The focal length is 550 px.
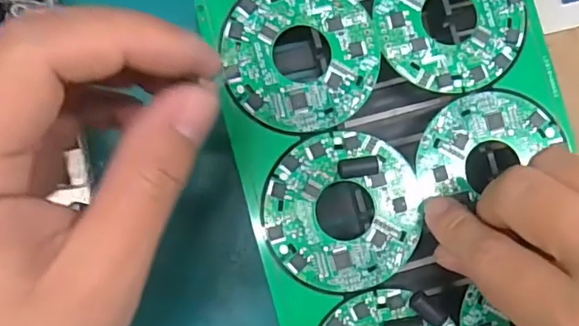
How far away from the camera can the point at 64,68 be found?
0.457ft

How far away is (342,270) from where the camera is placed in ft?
0.778

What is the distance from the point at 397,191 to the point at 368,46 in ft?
0.217

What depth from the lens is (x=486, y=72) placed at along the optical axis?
0.241 m

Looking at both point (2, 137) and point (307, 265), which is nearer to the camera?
point (2, 137)

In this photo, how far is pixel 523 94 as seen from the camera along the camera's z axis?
23.9 centimetres

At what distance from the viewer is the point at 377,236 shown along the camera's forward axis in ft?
0.781

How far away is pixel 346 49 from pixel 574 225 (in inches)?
4.90

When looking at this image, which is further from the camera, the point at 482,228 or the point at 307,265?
the point at 307,265

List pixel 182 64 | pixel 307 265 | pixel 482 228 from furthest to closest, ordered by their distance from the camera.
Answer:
pixel 307 265 > pixel 482 228 > pixel 182 64

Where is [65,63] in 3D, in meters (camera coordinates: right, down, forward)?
(-0.053, -0.024, 0.139)

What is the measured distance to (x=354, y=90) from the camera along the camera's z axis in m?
0.244

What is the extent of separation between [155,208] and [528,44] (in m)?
0.179

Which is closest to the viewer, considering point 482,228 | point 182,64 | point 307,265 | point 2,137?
point 2,137

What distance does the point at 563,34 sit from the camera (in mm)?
278

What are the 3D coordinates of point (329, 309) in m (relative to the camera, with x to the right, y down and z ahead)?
(0.017, 0.063, 0.236)

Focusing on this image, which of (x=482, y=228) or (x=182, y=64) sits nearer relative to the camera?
(x=182, y=64)

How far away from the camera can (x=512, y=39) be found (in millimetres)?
240

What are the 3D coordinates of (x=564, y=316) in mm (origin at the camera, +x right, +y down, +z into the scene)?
(85, 47, 160)

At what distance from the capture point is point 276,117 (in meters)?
0.243

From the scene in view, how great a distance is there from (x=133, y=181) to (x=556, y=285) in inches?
5.30

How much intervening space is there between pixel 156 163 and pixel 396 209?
4.54 inches

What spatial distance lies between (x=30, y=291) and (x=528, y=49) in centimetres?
21.4
